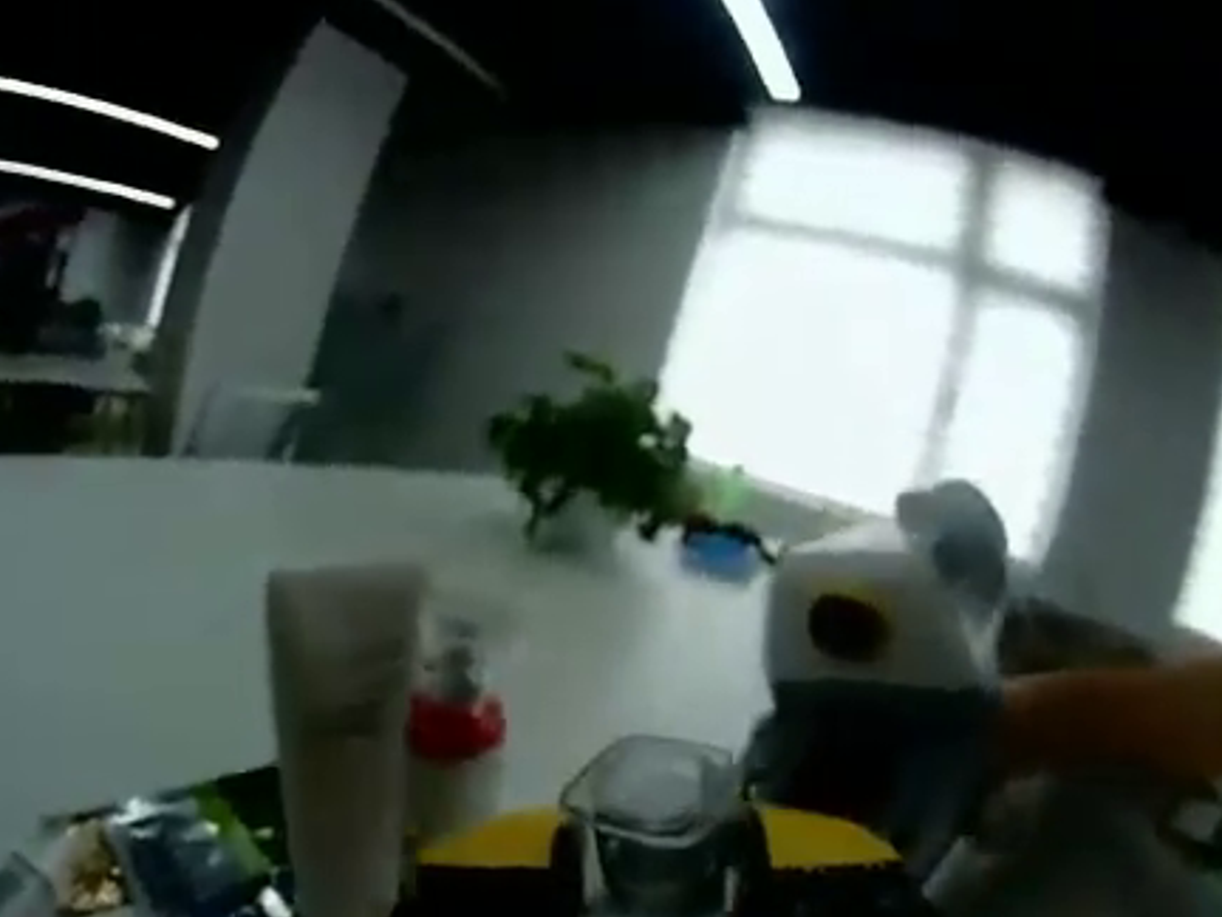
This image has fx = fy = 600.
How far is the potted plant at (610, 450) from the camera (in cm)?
109.1
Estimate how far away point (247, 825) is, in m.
0.24
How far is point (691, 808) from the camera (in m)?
0.09
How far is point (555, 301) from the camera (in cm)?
274.6
